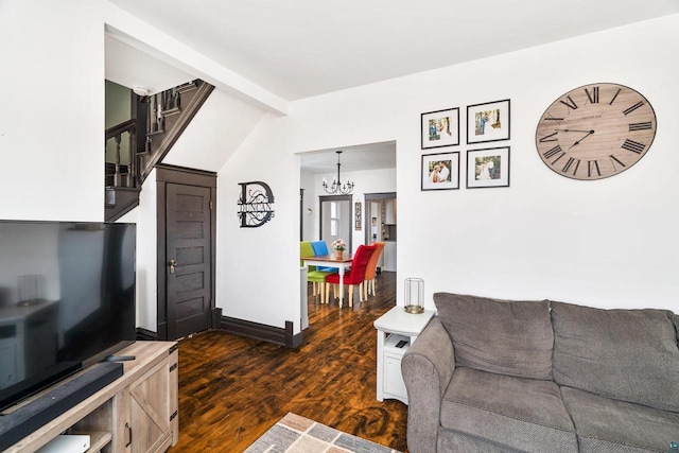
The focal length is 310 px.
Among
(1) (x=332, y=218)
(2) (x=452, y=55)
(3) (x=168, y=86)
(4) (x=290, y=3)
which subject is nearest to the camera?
(4) (x=290, y=3)

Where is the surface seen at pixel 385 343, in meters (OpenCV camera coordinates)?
(0.36, 0.92, 2.48)

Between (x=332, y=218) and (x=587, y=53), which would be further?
(x=332, y=218)

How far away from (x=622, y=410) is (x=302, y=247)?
4685 mm

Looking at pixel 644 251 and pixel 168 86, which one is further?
pixel 168 86

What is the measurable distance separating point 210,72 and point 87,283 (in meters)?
1.90

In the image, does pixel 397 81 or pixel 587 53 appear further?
pixel 397 81

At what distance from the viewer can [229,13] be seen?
200 cm

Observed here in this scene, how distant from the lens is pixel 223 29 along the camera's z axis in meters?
2.17

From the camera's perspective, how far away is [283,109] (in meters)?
3.40

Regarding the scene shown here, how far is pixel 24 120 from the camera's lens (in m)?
1.53

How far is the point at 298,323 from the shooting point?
3492mm

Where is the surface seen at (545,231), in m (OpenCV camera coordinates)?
(1.54, 0.04, 2.34)

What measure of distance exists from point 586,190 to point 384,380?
201 centimetres

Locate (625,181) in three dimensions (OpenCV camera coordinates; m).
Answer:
(1.93, -0.30, 2.12)

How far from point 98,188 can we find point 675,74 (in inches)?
144

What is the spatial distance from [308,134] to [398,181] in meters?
1.16

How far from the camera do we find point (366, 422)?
214 centimetres

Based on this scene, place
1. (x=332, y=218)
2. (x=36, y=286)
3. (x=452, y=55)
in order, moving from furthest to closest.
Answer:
(x=332, y=218)
(x=452, y=55)
(x=36, y=286)

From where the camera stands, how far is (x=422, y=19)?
2061mm

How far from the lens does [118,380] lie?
1.47 metres

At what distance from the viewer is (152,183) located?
3.38m

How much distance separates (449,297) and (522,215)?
2.82ft
